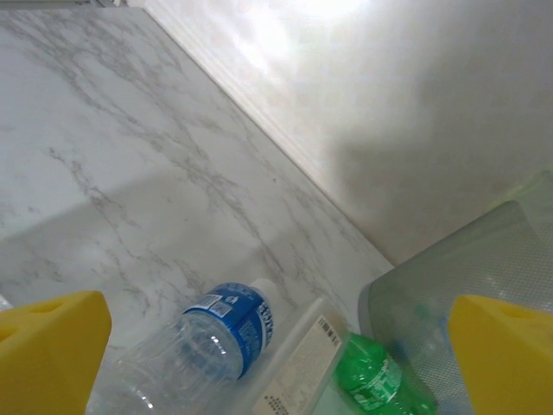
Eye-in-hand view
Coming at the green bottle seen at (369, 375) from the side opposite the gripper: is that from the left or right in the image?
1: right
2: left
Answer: 1
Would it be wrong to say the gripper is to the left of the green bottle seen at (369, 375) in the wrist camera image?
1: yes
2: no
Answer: 2
